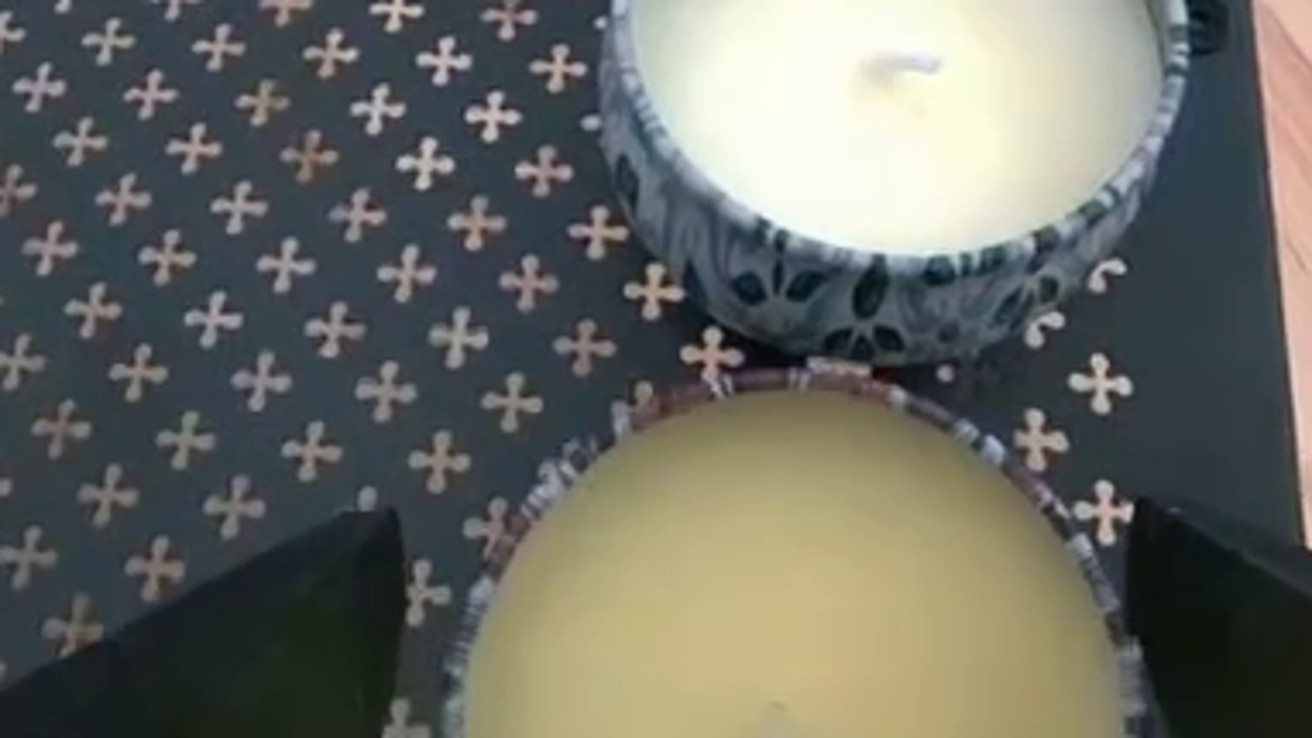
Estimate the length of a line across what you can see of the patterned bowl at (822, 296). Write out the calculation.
Physical span ≈ 5.7 cm
Edge pixels: (606, 39), (1175, 110)
Span in the image = √((1175 - 606)² + (110 - 39)²) = 573 px
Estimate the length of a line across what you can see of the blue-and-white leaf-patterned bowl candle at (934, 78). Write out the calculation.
Physical span ≈ 5.7 cm
Edge pixels: (604, 37), (1177, 109)
Span in the image = √((1177 - 604)² + (109 - 37)²) = 578 px
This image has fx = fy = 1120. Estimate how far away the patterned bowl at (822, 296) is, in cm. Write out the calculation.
Depth = focal length × physical span / span in the image = 1120 × 5.7 / 573 = 11.1 cm
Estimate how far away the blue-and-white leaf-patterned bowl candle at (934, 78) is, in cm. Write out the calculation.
Depth = focal length × physical span / span in the image = 1120 × 5.7 / 578 = 11.0 cm
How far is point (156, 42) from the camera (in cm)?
15.7
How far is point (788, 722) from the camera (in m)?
0.097
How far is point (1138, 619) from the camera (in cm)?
10.6
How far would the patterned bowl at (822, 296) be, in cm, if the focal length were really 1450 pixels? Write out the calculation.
Depth = focal length × physical span / span in the image = 1450 × 5.7 / 573 = 14.4 cm
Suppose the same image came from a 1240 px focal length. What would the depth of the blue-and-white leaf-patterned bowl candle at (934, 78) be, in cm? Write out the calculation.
Depth = focal length × physical span / span in the image = 1240 × 5.7 / 578 = 12.2 cm
